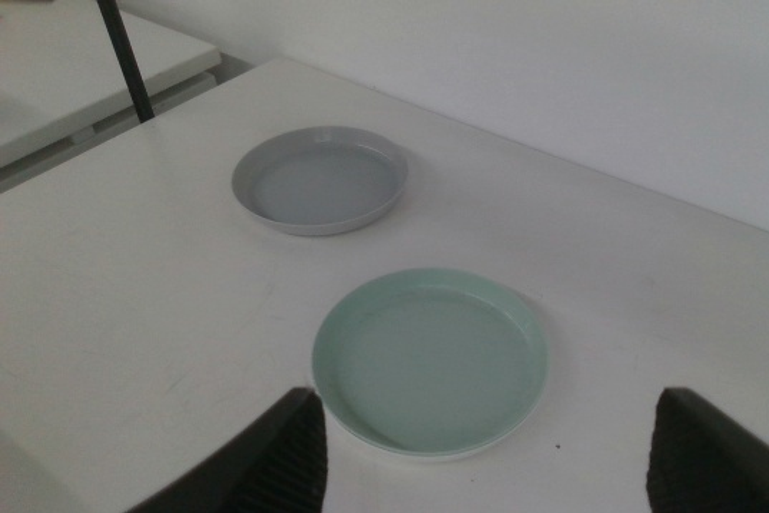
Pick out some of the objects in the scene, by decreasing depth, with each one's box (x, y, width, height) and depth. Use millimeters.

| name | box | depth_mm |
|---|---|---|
| gray plate | [232, 126, 176, 109] | 711 |
| green plate | [312, 269, 236, 190] | 522 |

